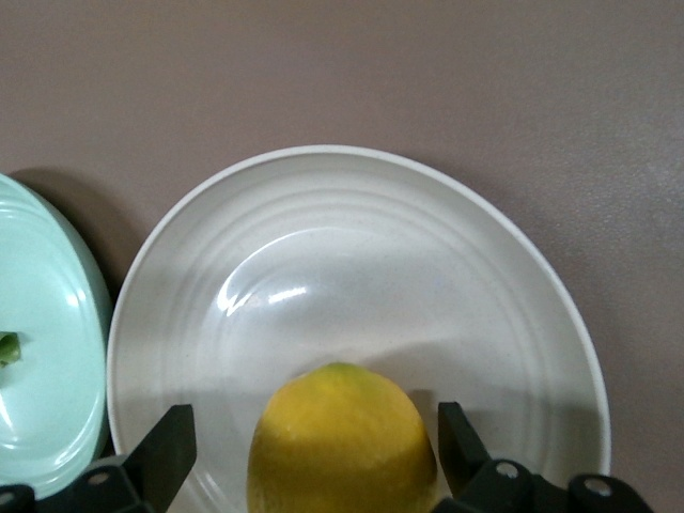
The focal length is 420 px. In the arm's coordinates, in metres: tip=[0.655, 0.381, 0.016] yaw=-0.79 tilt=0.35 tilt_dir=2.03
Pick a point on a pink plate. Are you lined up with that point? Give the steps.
Pink plate: pixel (353, 278)
Spot straight below the gripper: (317, 408)
Error right in the image ≈ 0.015 m
Error up in the image ≈ 0.052 m
Image right, in the arm's axes = (cos(yaw), sin(yaw)) = (cos(-0.79), sin(-0.79)) = (0.704, -0.710)
Image up, in the arm's axes = (-sin(yaw), cos(yaw)) = (0.710, 0.704)
Move = error right × image right + error up × image up = 0.015 × (0.704, -0.710) + 0.052 × (0.710, 0.704) = (0.047, 0.026) m
Goal = tip + move = (0.655, 0.381) + (0.047, 0.026) = (0.702, 0.407) m
Distance to move = √(0.047² + 0.026²) = 0.054 m
Lined up (within 0.02 m)? 0.054 ≥ 0.02, so no
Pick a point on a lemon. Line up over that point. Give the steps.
Lemon: pixel (340, 440)
Spot straight below the gripper: (317, 408)
Error right in the image ≈ 0.021 m
Error up in the image ≈ 0.004 m
Image right, in the arm's axes = (cos(yaw), sin(yaw)) = (cos(-0.79), sin(-0.79)) = (0.704, -0.710)
Image up, in the arm's axes = (-sin(yaw), cos(yaw)) = (0.710, 0.704)
Move = error right × image right + error up × image up = 0.021 × (0.704, -0.710) + 0.004 × (0.710, 0.704) = (0.018, -0.012) m
Goal = tip + move = (0.655, 0.381) + (0.018, -0.012) = (0.673, 0.369) m
Distance to move = √(0.018² + (-0.012)²) = 0.022 m
Lined up to begin with (within 0.02 m)? 0.022 ≥ 0.02, so no
